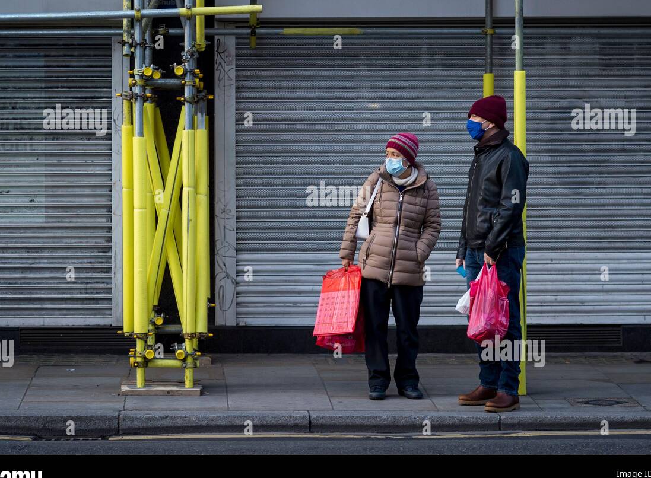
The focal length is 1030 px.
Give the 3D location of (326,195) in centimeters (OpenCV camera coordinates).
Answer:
(1, -44, 1043)

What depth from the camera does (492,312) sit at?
24.0 feet

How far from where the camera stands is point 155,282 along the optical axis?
8.44 metres

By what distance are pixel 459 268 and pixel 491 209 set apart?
0.57m

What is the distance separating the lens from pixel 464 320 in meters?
10.4

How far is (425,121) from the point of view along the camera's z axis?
10.4m

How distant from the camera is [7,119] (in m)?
10.3

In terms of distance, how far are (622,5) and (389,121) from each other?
8.44ft

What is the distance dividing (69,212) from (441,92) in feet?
12.9

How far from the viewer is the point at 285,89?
34.0 feet

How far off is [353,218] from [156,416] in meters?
2.15

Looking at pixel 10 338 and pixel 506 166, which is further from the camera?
pixel 10 338

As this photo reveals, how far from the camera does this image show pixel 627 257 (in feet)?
34.5

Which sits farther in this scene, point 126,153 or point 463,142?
point 463,142

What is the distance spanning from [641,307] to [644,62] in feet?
8.20

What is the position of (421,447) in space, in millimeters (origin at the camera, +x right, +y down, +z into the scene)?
(632, 1371, 6778)

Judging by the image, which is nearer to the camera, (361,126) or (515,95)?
(515,95)

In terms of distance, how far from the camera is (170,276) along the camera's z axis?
10.3m

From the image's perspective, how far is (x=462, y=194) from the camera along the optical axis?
1049cm

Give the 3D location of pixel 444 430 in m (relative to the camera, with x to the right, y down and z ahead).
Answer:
(0.85, 1.36, 7.31)
